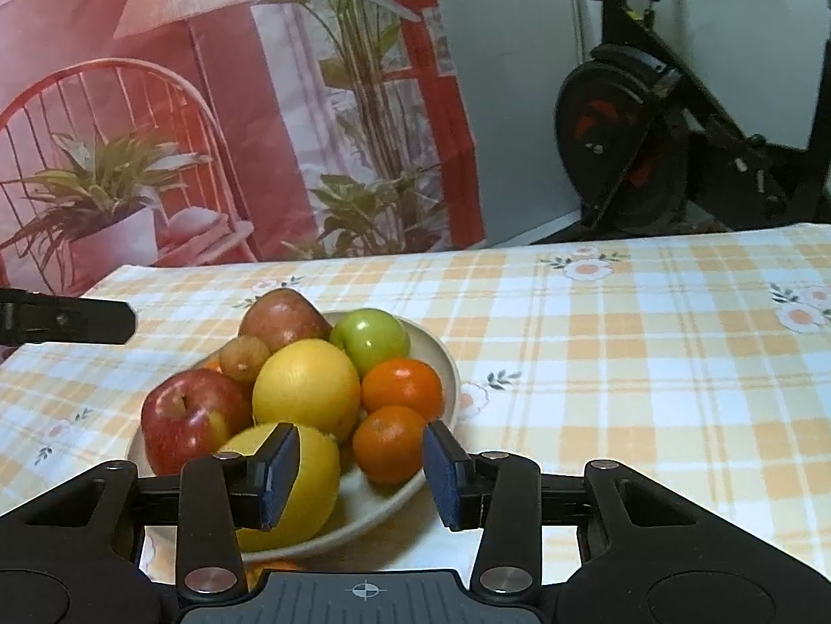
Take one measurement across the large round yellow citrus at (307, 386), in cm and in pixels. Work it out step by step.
True span ≈ 5.3 cm
Edge pixels: (259, 374), (361, 400)
Span in the image = √((361 - 259)² + (400 - 374)²) = 105 px
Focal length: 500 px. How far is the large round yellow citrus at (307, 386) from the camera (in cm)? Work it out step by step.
Distance from the camera = focal length × true span / span in the image = 500 × 5.3 / 105 = 25.2 cm
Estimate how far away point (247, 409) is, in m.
0.249
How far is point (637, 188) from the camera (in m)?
1.118
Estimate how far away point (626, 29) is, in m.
0.906
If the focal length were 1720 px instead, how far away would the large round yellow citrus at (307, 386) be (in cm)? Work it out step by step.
Distance from the camera = focal length × true span / span in the image = 1720 × 5.3 / 105 = 86.8 cm
